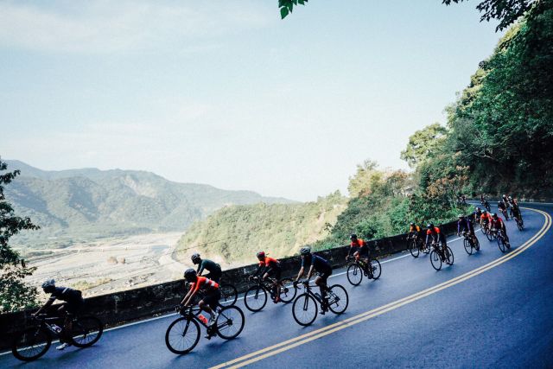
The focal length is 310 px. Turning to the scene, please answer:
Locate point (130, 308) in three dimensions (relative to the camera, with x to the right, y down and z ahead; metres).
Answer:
(-4.16, 3.53, 8.69)

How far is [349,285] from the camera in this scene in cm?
1067

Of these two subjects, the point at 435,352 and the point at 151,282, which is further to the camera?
the point at 151,282

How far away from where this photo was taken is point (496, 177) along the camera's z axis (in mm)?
43656

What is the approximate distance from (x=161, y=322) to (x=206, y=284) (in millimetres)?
2756

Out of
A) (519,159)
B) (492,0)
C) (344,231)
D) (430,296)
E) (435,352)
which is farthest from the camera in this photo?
(344,231)

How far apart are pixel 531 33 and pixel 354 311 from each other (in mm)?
13619

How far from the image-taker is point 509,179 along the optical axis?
41.2m

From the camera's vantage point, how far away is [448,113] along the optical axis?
57781mm

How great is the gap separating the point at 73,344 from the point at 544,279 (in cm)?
1188

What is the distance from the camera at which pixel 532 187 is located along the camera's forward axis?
35.8 m

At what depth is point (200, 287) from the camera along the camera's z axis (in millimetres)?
6426

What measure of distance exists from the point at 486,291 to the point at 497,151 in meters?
38.1

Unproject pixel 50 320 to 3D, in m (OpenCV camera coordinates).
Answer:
(-4.90, 2.94, 6.63)

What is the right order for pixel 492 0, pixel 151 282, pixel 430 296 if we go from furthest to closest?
pixel 151 282 → pixel 492 0 → pixel 430 296

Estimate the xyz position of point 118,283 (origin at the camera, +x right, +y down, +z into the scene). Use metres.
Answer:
(-31.38, 19.60, 60.91)

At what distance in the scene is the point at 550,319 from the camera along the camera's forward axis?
5746 millimetres

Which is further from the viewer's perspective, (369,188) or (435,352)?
(369,188)

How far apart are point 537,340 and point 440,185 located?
32.0 m

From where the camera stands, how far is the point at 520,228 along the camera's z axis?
59.3ft

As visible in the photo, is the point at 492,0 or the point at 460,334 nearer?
the point at 460,334

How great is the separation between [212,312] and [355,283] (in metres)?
6.01

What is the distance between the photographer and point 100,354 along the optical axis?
630 cm
